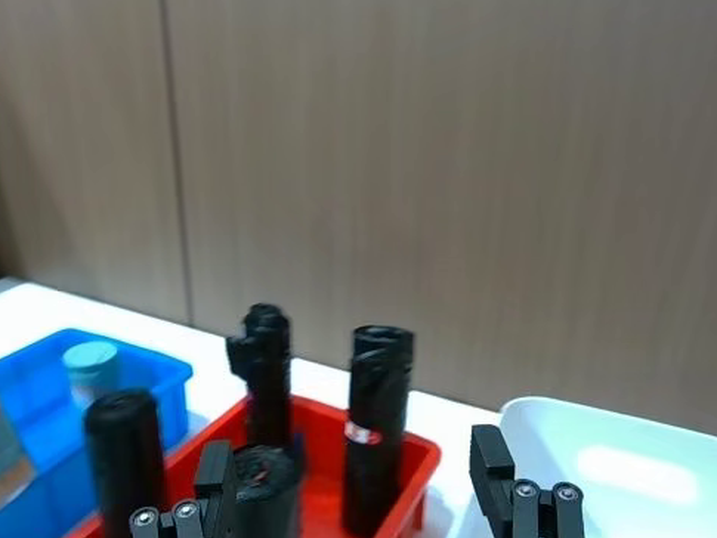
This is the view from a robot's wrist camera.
1. What depth would a depth sensor at the camera report for point 395,448 (mm)? A rough figure will do. Return JSON.
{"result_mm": 432}
2. I'm trying to tell which is farther from the camera, point 61,429 or point 398,393. Return JSON.
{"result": "point 61,429"}
3. Identify the one closer to the camera: point 469,250 or point 48,243. Return JSON.
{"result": "point 469,250"}
4. Measure how far point 48,243 and point 362,186 are from each other. I need it in mm. A rough figure will do. Return JSON.
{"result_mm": 527}
5. how far point 395,448 from point 469,250
I need it in mm. A rough figure will do. Return JSON.
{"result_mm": 227}
6. What is the true 3D distance from point 61,429 to point 398,393 (mm)? A rough figure will do. Return JSON.
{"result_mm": 358}
7. How far away from the viewer does point 362,186 sit (mm)? A rough figure will do. Return JSON.
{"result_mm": 607}
